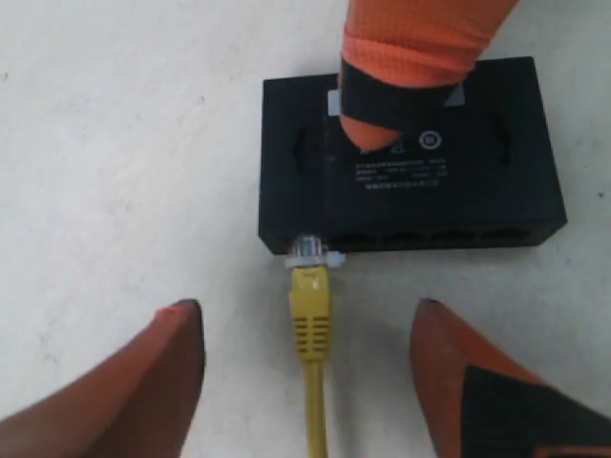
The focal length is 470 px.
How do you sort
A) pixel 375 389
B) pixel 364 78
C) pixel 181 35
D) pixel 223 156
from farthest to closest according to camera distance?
pixel 181 35 > pixel 223 156 > pixel 375 389 > pixel 364 78

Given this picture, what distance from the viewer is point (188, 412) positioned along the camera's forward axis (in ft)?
0.348

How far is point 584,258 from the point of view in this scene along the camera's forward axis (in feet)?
0.471

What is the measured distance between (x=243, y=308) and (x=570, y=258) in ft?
0.333

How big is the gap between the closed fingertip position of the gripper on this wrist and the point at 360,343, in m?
0.029

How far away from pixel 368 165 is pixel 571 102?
79 mm

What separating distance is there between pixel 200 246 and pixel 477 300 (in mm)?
90

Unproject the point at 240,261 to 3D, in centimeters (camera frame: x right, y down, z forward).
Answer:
(-2.1, 1.8, 15.4)

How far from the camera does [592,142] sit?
0.155m

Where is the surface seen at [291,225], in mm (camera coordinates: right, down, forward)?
(-3, 5, 136)

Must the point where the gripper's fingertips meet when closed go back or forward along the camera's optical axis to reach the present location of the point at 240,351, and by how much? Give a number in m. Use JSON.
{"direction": "forward", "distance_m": 0.025}

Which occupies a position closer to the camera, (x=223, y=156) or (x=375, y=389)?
(x=375, y=389)

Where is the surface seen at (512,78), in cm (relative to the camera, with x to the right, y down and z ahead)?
(6.3, -3.9, 14.4)

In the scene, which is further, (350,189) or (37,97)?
(37,97)

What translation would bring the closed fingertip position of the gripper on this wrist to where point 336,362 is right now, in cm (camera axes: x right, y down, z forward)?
(0.8, 1.4, 2.1)

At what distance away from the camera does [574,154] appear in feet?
0.508

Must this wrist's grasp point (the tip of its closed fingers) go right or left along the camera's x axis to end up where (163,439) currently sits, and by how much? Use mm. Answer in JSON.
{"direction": "left", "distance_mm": 28}

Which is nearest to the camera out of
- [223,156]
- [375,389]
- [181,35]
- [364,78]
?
[364,78]

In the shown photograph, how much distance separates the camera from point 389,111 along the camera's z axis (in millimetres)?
122

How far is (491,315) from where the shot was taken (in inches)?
5.55

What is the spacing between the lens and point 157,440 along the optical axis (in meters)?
0.087

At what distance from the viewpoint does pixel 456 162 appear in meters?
0.136

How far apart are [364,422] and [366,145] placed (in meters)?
0.079

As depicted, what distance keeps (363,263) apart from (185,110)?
0.287ft

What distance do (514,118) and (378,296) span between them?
66 millimetres

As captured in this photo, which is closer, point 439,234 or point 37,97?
point 439,234

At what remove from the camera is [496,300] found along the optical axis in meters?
0.142
